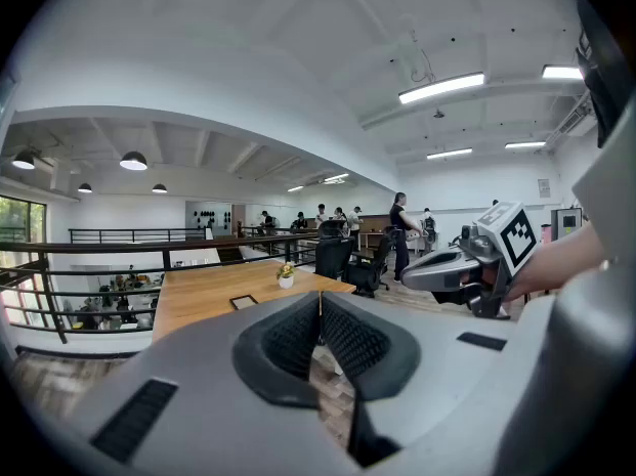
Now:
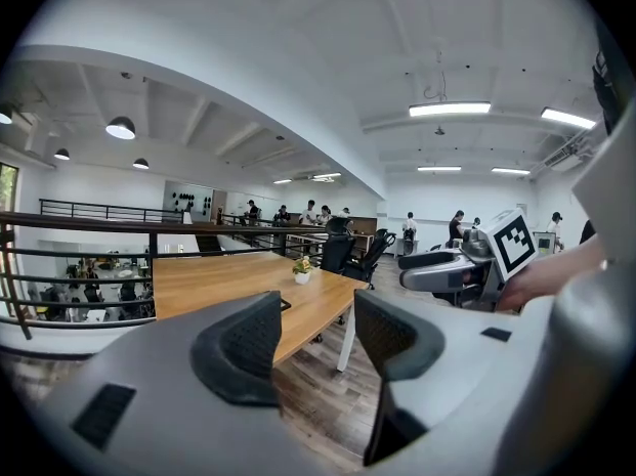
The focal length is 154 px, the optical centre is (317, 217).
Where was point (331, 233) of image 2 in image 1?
[323, 237]
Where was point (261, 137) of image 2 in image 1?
[266, 151]
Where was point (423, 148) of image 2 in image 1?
[429, 135]
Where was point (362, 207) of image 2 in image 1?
[379, 204]
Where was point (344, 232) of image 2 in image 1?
[338, 235]
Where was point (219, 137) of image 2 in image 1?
[228, 155]
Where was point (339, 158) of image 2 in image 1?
[341, 160]
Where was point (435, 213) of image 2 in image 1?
[453, 201]
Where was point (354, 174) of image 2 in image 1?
[360, 173]
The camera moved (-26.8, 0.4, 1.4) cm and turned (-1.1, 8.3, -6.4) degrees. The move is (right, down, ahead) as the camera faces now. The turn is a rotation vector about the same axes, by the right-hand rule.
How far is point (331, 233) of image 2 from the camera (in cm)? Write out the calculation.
Same point in image 1: (323, 237)
Lens distortion: small
Without the rotation = (323, 237) rotated by (1.1, -8.3, 6.4) degrees = (299, 233)
Disparity in x = 299 - 331 = -32 px
Pixels from centre = 299 - 317 = -18 px
Depth = (focal length * move right - pixels from centre * move ahead) / disparity = (154 * (-26.8) - (-18) * 1.4) / (-32) = (-4127.2 - (-25.2)) / (-32) = -4102 / (-32) = 128.2 cm
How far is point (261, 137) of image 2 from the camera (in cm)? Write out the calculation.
Same point in image 1: (266, 151)
Lens distortion: too large to triangulate
Depth: about 408.2 cm
